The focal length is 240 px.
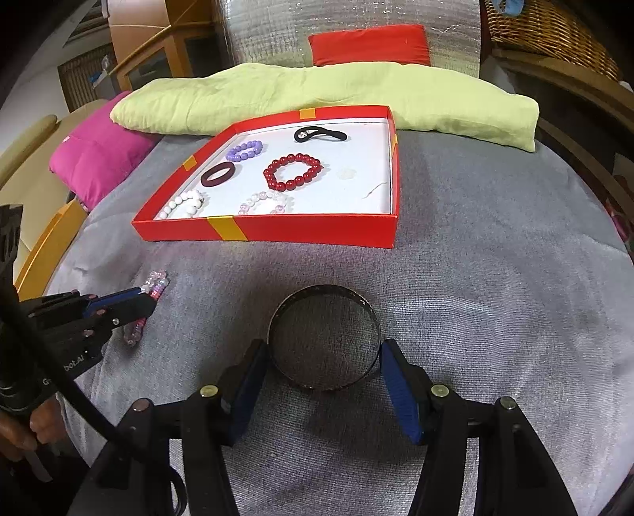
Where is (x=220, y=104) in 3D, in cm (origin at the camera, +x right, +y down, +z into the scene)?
(-17.7, -30.6, 31.9)

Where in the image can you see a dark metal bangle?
(324,343)

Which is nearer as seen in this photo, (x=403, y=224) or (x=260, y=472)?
(x=260, y=472)

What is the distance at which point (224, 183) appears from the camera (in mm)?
249

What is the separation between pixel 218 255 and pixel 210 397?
0.14 metres

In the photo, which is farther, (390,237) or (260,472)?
(390,237)

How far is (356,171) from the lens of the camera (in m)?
0.22

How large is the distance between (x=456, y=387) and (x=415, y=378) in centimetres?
4.5

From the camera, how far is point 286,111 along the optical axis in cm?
32.3

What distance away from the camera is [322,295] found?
0.487ft

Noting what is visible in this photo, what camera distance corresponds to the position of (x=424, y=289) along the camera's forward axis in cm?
14.1

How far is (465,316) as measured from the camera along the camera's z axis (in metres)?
0.13

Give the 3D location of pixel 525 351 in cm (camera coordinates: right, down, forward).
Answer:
(12.4, 4.4, 10.5)

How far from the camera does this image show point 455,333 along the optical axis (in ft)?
0.40

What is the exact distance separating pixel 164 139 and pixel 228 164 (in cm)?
34.6

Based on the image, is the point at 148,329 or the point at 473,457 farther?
the point at 148,329

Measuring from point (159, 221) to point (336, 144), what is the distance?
0.718 feet

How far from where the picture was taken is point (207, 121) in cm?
33.8
